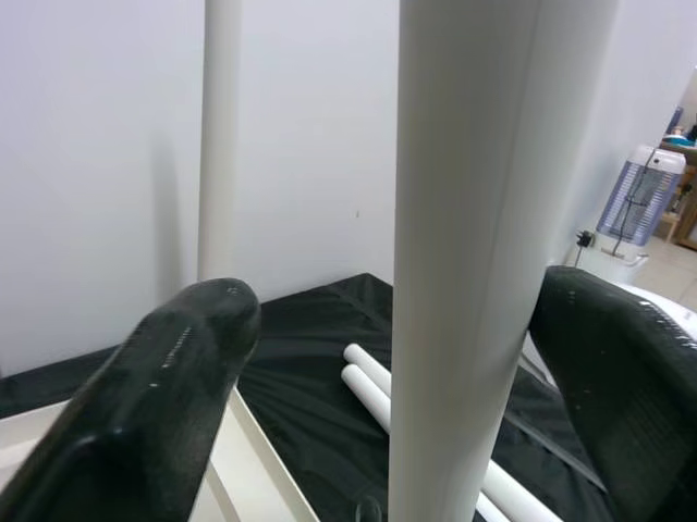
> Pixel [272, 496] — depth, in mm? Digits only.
361
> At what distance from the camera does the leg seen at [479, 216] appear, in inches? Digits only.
2.7
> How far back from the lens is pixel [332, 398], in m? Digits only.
0.496
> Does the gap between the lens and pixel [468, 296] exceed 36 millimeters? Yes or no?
yes
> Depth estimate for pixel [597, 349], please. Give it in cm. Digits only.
7.4
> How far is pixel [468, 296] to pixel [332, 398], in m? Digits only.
0.447
